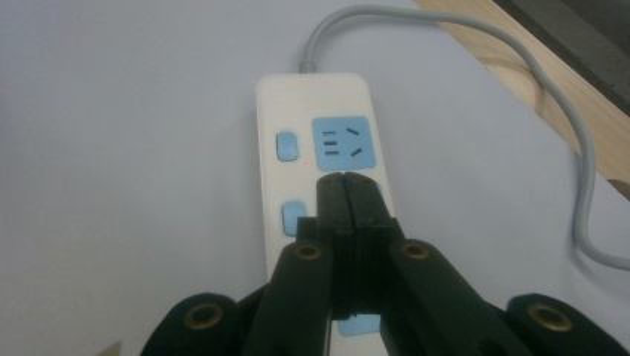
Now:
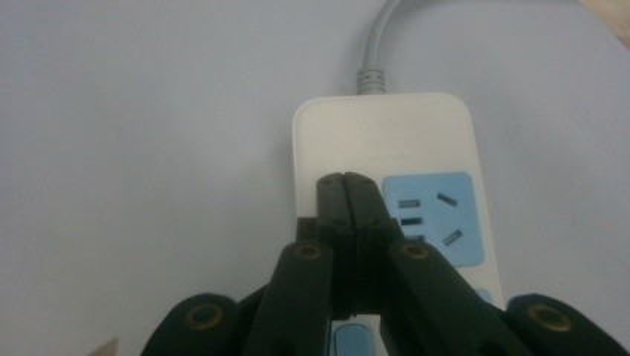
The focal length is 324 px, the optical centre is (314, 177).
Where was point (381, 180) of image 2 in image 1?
[311, 122]
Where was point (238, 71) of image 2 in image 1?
[220, 68]
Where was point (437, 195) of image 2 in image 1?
[346, 128]
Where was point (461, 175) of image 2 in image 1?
[361, 118]
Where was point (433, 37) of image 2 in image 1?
[351, 49]
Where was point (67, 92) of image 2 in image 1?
[100, 79]
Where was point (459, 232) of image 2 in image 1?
[360, 149]
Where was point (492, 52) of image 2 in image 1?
[391, 58]
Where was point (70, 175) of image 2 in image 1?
[101, 132]
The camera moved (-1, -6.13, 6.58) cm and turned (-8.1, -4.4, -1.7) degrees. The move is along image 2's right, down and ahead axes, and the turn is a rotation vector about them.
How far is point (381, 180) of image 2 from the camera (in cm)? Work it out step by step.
Same point in image 1: (311, 122)
Lens distortion: small
Without the rotation = (311, 122) rotated by (8.1, 4.4, 1.7) degrees = (339, 73)
Shift in y = 73 − 180 = -107 px
Pixels from centre = 73 − 177 = -104 px
Depth = (focal length × move down − pixels from centre × move ahead) / shift = (324 × (-6.13) − (-104) × 6.58) / (-107) = (-1986.12 − (-684.32)) / (-107) = -1301.8 / (-107) = 12.2 cm
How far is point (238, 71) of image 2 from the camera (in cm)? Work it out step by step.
Same point in image 1: (220, 68)
Lens distortion: small
Without the rotation = (220, 68) rotated by (8.1, 4.4, 1.7) degrees = (246, 14)
Shift in y = 14 − 71 = -57 px
Pixels from centre = 14 − 177 = -163 px
Depth = (focal length × move down − pixels from centre × move ahead) / shift = (324 × (-6.13) − (-163) × 6.58) / (-57) = (-1986.12 − (-1072.54)) / (-57) = -913.58 / (-57) = 16.0 cm
